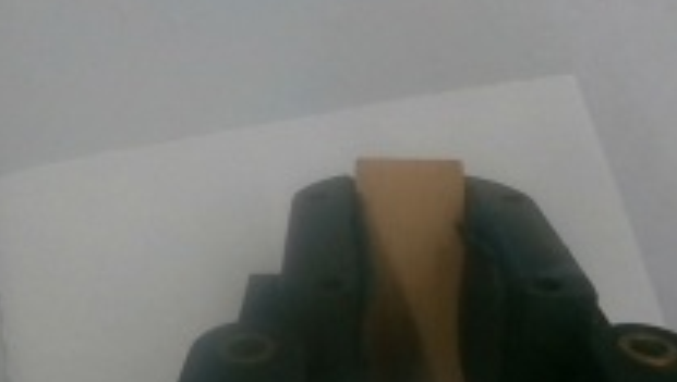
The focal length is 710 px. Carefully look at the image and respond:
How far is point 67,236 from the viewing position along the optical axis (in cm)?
16.9

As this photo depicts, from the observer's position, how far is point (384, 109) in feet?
0.60

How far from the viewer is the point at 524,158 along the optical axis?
0.18 metres

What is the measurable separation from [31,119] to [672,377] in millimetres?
160

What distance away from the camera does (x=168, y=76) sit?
0.605 ft

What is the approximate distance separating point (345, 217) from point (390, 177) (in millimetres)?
11

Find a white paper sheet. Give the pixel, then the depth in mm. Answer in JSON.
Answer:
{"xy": [148, 236], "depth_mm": 170}

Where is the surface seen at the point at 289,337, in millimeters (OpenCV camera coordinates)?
(-5, 15, 73)

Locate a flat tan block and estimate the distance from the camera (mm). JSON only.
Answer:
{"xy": [410, 292], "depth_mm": 97}

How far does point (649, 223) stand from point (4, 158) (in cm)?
16.0

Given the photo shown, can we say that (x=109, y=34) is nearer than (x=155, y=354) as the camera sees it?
No

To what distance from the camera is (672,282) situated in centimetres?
17.2

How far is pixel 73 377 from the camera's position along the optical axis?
0.517 feet

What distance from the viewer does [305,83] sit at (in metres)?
0.19

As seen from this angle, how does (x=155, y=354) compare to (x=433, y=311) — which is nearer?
(x=433, y=311)

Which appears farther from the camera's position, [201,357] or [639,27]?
[639,27]

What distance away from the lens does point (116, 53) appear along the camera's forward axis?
18.6 centimetres

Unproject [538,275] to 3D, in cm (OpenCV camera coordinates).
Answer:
(2.2, 0.9, 7.8)

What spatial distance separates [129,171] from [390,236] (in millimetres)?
97
